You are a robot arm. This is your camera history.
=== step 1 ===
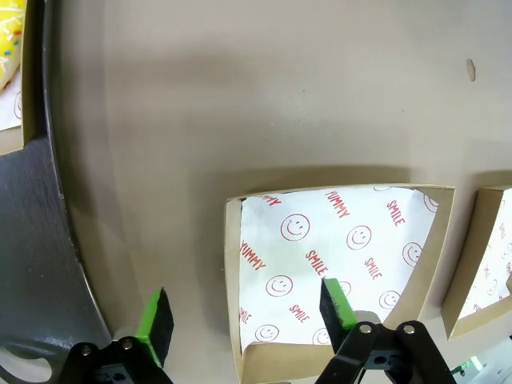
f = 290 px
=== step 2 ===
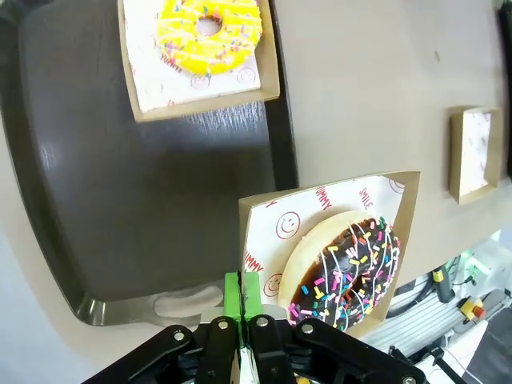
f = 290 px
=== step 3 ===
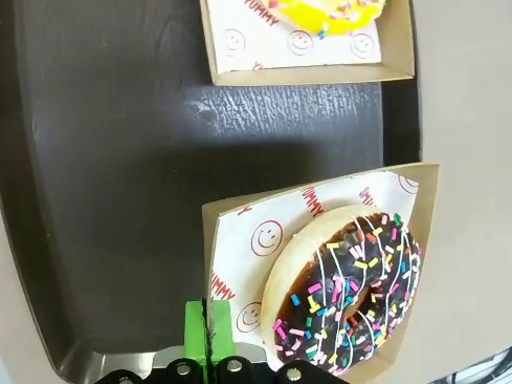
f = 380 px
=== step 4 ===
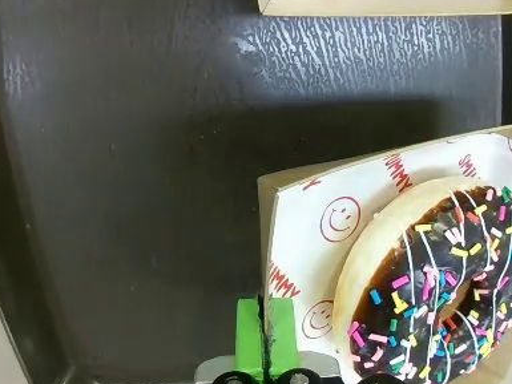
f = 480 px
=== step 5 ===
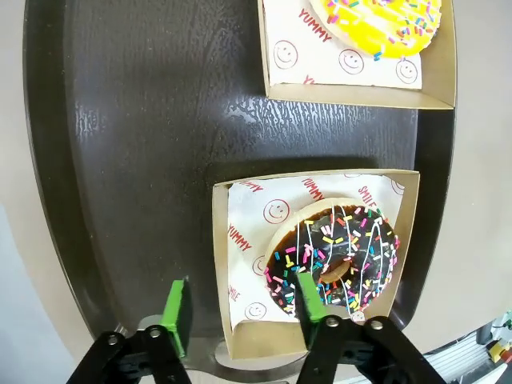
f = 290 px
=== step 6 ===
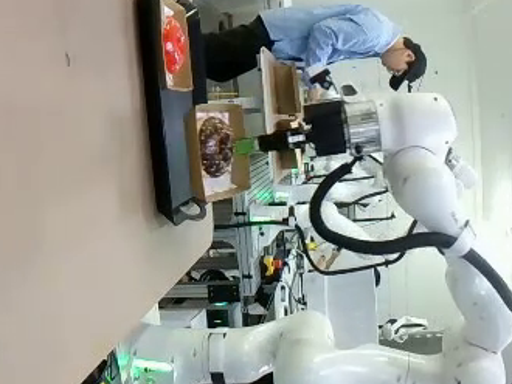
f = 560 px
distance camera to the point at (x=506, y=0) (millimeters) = 4141
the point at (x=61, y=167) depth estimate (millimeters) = 581
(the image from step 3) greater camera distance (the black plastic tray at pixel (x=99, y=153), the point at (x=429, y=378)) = point at (x=429, y=378)
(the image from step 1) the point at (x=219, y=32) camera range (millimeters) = 133
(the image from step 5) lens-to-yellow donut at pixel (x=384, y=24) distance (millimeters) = 128
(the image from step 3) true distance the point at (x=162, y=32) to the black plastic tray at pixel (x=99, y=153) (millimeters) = 90
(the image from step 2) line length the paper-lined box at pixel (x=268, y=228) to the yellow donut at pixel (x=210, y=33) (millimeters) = 203
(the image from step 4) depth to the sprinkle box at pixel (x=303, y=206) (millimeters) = 142
